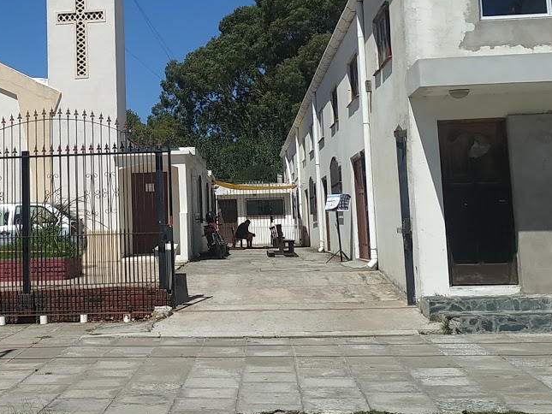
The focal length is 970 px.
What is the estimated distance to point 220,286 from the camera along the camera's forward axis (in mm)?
18264

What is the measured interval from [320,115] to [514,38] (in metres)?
15.0

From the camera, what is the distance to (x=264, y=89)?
52250 millimetres

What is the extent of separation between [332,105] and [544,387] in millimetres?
16168

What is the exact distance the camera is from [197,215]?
2985cm

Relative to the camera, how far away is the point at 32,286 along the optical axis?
1576 cm

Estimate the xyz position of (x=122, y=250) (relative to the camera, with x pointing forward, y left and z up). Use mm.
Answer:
(18832, 2960, -844)

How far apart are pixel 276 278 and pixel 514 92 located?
22.1ft

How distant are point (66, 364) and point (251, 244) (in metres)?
22.6

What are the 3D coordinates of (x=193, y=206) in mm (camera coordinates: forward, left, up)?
(28751, 2418, 11)

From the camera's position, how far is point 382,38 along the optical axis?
17551 millimetres

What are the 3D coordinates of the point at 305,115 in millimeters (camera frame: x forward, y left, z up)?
(33475, -994, 3137)

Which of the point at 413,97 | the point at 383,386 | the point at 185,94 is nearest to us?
the point at 383,386

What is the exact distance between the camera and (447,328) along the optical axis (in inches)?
541

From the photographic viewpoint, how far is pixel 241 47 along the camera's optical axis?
2053 inches

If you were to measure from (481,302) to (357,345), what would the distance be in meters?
2.29

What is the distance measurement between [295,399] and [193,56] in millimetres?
48087

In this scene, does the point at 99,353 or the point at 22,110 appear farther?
the point at 22,110

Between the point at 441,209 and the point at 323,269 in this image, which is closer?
the point at 441,209

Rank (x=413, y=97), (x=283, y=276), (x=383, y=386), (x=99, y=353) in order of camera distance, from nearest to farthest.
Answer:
(x=383, y=386), (x=99, y=353), (x=413, y=97), (x=283, y=276)

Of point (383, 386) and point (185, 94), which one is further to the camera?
point (185, 94)

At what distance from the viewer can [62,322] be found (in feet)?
49.7

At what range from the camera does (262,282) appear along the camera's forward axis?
18.7m
